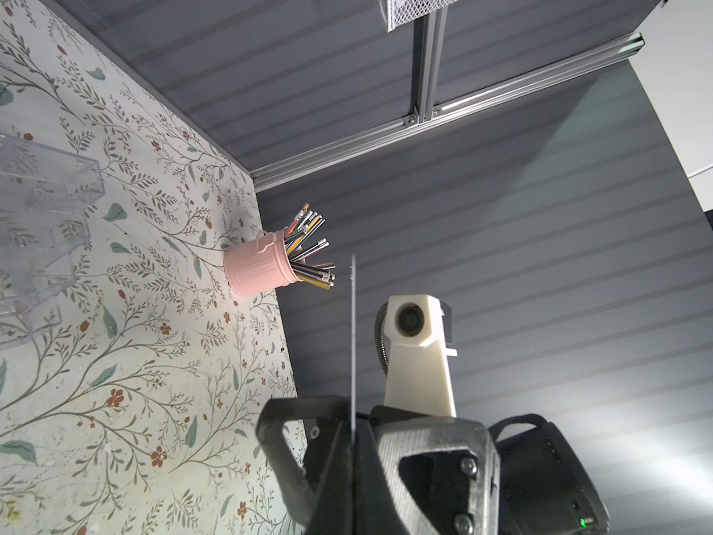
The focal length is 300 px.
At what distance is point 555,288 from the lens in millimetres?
665

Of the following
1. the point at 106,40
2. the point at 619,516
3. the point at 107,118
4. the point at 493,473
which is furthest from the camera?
the point at 619,516

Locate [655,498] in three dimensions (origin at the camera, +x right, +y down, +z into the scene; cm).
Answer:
(59.0, 42.7, 60.0)

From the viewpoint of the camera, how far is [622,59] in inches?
27.44

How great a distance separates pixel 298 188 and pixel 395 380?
2.200 ft

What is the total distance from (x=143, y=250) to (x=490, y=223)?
66.6 centimetres

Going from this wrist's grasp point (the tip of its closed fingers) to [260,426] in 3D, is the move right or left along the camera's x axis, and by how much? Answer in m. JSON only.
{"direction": "left", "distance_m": 0.042}

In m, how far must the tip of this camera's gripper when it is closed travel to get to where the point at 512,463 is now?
0.170

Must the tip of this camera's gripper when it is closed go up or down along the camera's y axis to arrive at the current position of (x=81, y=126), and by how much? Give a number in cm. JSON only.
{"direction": "up", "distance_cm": 19.2}

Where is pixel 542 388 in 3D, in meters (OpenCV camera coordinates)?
(0.399, 0.241, 0.648)

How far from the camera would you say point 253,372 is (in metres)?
0.515

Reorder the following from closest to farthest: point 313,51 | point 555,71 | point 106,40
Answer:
point 106,40
point 313,51
point 555,71

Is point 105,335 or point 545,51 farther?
point 545,51

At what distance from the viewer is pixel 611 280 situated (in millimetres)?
652

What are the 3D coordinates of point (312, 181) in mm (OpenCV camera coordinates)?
(-116, -210, 783)

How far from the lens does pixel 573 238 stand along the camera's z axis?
26.41 inches

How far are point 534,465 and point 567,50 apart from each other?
0.815m

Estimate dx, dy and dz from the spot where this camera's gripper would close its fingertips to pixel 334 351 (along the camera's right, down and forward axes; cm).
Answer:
(-5.0, 13.6, 62.5)

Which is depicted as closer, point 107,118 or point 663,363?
point 107,118

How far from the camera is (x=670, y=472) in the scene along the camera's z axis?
0.601 m

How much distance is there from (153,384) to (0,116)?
0.259 meters

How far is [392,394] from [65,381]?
0.266m

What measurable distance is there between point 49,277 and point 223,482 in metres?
0.295

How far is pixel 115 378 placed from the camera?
28.3cm

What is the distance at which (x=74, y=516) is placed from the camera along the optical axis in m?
0.224

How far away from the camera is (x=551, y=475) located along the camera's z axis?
0.626 feet

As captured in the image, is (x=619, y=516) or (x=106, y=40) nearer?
(x=106, y=40)
